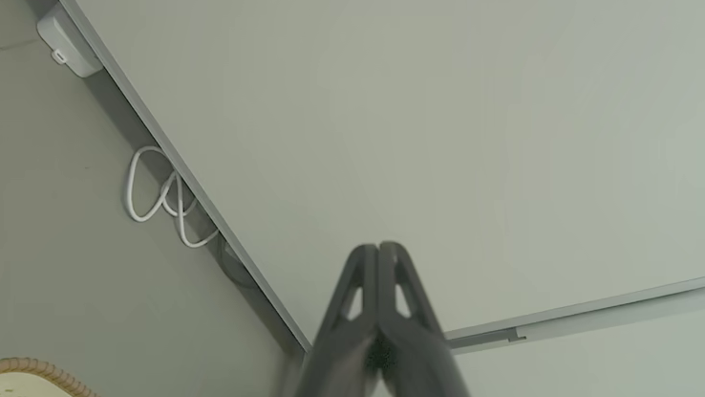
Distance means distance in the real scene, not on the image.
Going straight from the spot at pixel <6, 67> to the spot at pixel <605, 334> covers one thousand fifty-one millimetres.
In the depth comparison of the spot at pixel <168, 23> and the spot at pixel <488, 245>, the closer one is the spot at pixel <168, 23>.
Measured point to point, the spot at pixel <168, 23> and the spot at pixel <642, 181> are seven hundred thirty-one millimetres apart.
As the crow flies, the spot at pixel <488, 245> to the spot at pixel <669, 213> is two hundred ninety-four millimetres.
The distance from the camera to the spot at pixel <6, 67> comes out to six hundred thirty-one millimetres.
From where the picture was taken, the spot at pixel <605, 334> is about eight hundred forty-seven millimetres away.
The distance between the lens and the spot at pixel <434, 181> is seven hundred thirty-nine millimetres.
